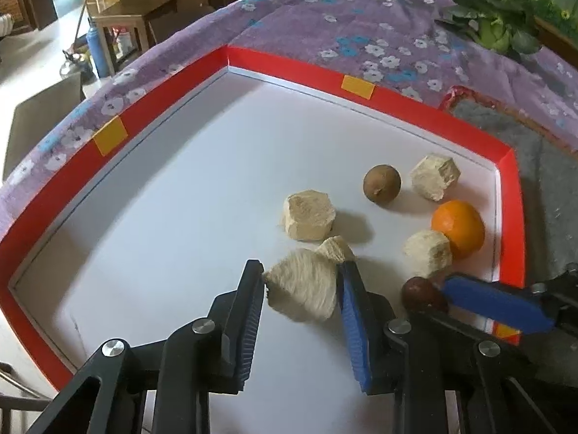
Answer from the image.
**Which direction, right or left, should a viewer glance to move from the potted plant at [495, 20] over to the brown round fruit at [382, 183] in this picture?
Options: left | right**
left

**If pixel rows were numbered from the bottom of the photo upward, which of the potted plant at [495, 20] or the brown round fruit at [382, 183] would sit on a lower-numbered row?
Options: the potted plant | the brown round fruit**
the brown round fruit

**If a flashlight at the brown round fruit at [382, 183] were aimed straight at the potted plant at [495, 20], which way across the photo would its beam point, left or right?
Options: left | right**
right

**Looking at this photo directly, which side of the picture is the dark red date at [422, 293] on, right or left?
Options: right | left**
right

